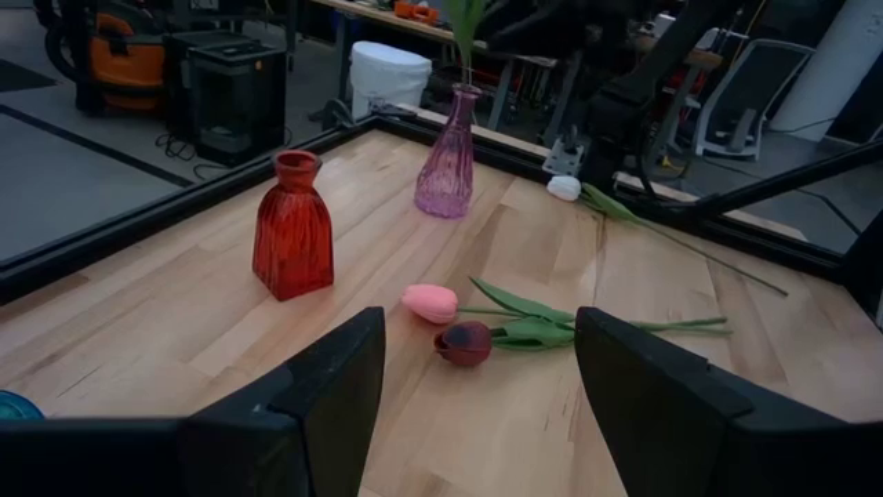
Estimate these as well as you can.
Could you check if the red vase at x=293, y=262 is to the left or right of the big green leaf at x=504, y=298 in this image? left
Is the gripper opening of 0.13 meters wide enough to fit around the red vase? (yes/no) yes
